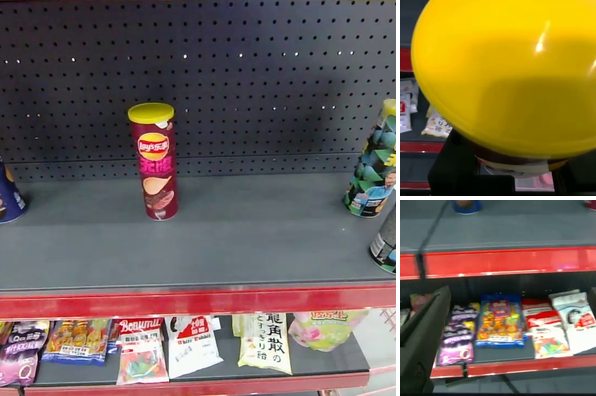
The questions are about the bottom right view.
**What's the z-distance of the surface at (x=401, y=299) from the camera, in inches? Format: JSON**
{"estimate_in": 30.5}

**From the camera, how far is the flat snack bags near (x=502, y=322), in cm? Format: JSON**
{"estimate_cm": 65.1}

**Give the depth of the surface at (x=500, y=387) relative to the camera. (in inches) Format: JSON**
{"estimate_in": 35.6}

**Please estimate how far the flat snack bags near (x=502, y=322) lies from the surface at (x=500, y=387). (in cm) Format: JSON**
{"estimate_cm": 44.4}

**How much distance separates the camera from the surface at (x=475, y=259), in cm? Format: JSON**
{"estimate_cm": 28.7}

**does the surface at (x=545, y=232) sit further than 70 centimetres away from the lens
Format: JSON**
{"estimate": false}

